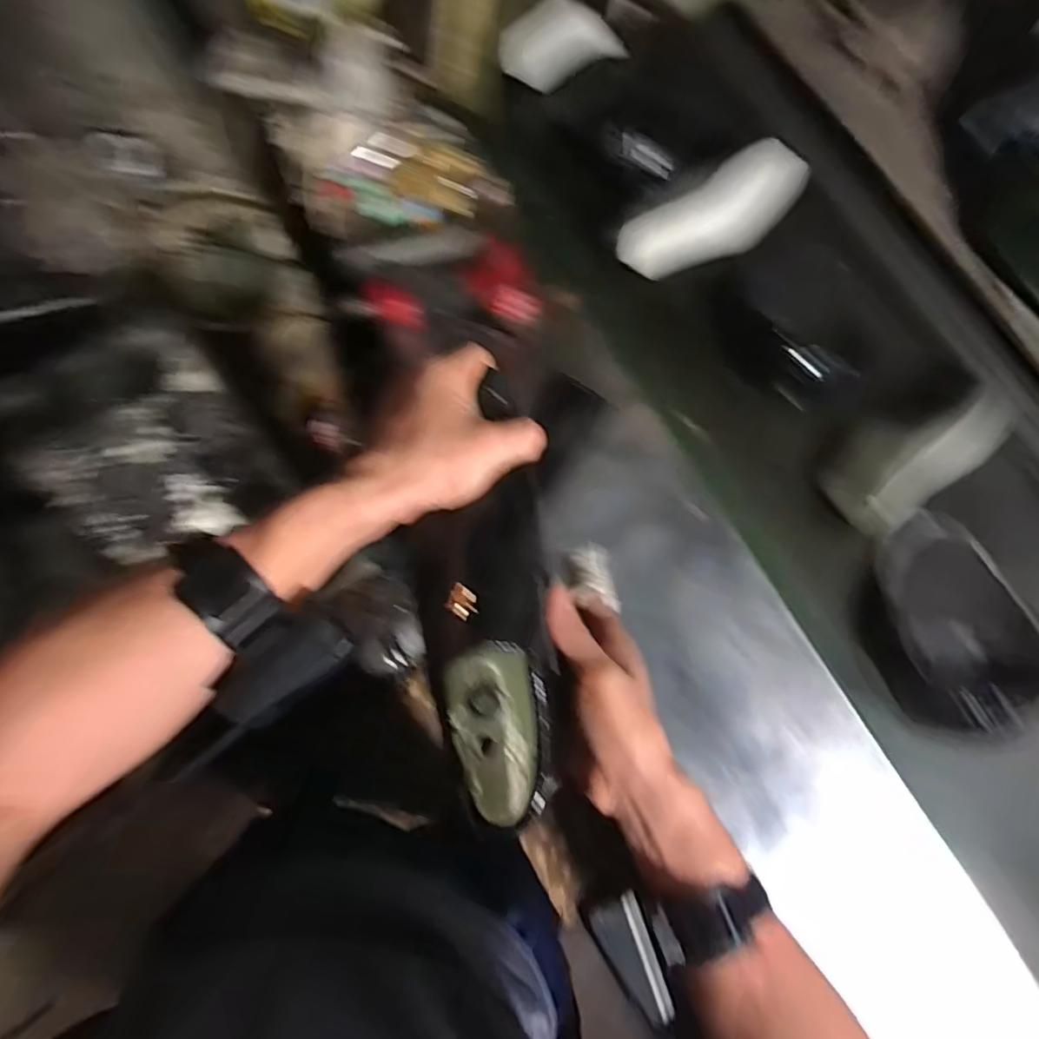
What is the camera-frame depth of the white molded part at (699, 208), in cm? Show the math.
Edge pixels: (617, 260), (808, 165)
Physical size across the line of sight ≈ 26.8 cm
Size in pixels = √((808 − 617)² + (260 − 165)²) = 213 px
Focal length ≈ 590 px
Distance = focal length × physical size / size in pixels = 590 × 26.8 / 213 = 74.2 cm
